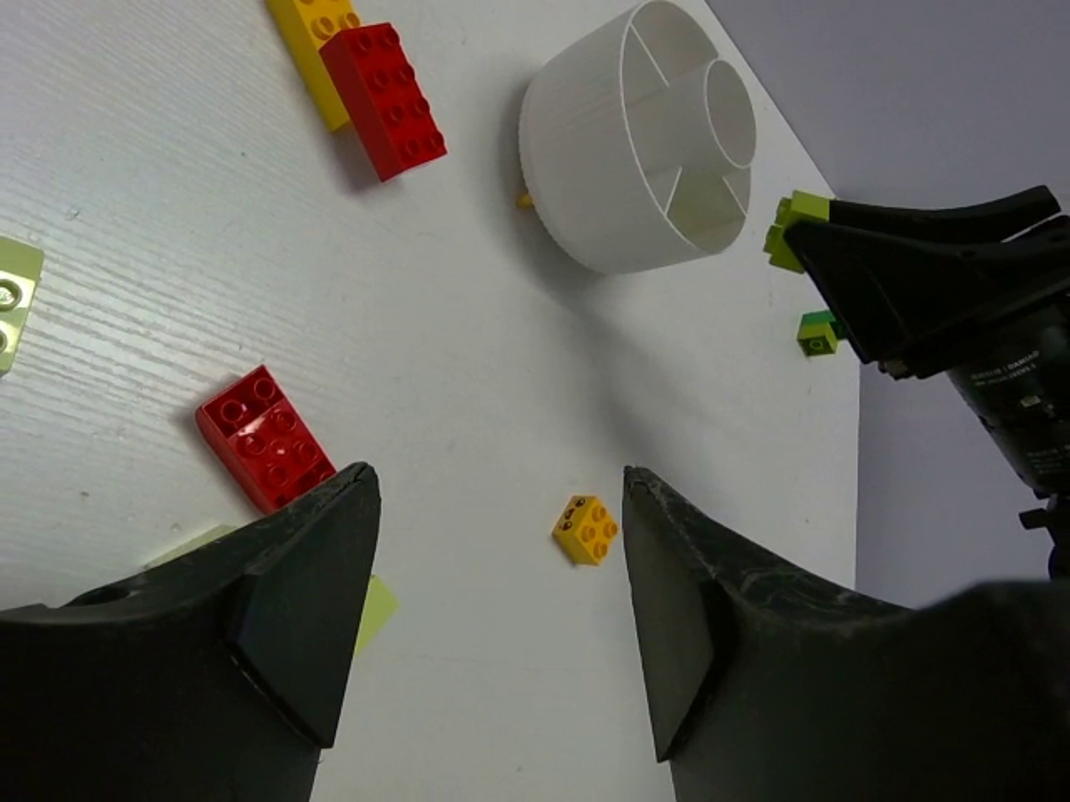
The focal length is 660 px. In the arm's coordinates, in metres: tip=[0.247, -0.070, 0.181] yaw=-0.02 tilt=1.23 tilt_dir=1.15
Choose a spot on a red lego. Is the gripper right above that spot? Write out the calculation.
Red lego: at (365, 62)
Where the gripper would land: (199, 494)
Gap right in the picture ~ 0.036 m
Gap up in the picture ~ 0.191 m
Picture right, in the arm's axes = (cos(yaw), sin(yaw)) = (cos(-0.02), sin(-0.02)) = (1.000, -0.020)
Picture up, in the arm's axes = (-sin(yaw), cos(yaw)) = (0.020, 1.000)
Move = gap right * picture right + gap up * picture up = 0.036 * (1.000, -0.020) + 0.191 * (0.020, 1.000) = (0.040, 0.190) m
Goal = tip + move = (0.247, -0.070) + (0.040, 0.190) = (0.287, 0.120) m
Length of the move = sqrt(0.040**2 + 0.190**2) = 0.194 m
Lined up (within 0.02 m)? 0.194 >= 0.02, so no
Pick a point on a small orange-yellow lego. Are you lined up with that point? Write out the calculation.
Small orange-yellow lego: at (585, 530)
Where the gripper would land: (199, 494)
Gap right in the picture ~ 0.221 m
Gap up in the picture ~ -0.017 m
Picture right, in the arm's axes = (cos(yaw), sin(yaw)) = (cos(-0.02), sin(-0.02)) = (1.000, -0.020)
Picture up, in the arm's axes = (-sin(yaw), cos(yaw)) = (0.020, 1.000)
Move = gap right * picture right + gap up * picture up = 0.221 * (1.000, -0.020) + (-0.017) * (0.020, 1.000) = (0.221, -0.021) m
Goal = tip + move = (0.247, -0.070) + (0.221, -0.021) = (0.468, -0.091) m
Length of the move = sqrt(0.221**2 + (-0.021)**2) = 0.222 m
Lined up (within 0.02 m)? 0.222 >= 0.02, so no
